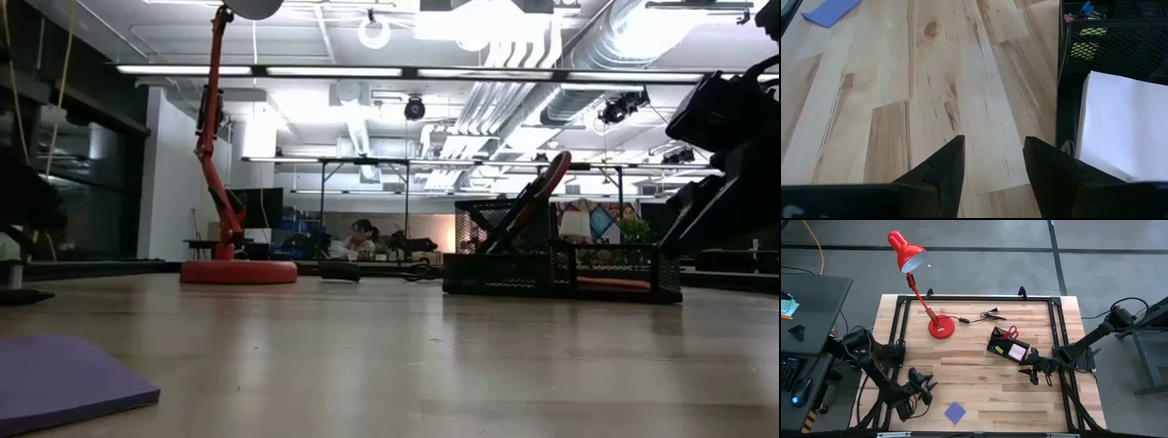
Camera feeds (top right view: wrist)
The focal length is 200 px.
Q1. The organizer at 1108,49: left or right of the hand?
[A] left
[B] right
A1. B

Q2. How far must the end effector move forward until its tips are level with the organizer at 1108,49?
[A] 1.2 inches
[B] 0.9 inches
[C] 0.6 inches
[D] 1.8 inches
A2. D

